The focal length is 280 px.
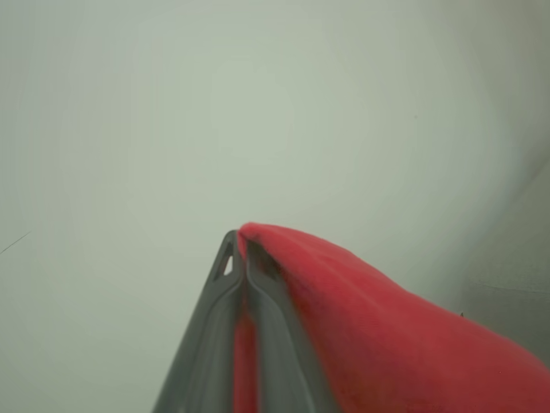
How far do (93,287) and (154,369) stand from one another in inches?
7.45

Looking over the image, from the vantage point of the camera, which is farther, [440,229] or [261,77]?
[440,229]

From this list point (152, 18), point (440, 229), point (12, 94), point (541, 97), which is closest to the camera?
point (12, 94)

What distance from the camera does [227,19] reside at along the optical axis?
0.614 metres

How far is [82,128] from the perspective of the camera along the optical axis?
0.497m

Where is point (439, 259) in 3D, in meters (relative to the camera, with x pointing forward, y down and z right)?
(0.809, 0.144, 0.445)

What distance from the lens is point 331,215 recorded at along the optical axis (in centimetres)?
68.6

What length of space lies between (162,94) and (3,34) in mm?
295

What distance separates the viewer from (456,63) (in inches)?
35.86

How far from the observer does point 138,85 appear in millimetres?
543

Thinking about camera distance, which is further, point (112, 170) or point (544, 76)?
point (544, 76)

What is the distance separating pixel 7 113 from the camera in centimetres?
44.6

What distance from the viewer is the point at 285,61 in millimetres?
667

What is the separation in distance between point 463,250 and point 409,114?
418mm

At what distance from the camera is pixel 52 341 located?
1.469 ft

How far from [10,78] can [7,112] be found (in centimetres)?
6.4

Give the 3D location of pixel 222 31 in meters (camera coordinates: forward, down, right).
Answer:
(0.611, -0.394, -0.117)

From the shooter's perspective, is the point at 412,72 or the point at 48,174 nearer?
the point at 48,174

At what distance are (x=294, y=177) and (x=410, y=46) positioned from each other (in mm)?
559

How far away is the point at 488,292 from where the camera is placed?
48.9cm

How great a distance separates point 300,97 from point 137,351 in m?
0.639

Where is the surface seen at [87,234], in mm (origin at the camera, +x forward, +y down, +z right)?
(486, 52, -343)

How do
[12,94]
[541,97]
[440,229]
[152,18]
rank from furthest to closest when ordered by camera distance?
[541,97] > [440,229] > [152,18] > [12,94]
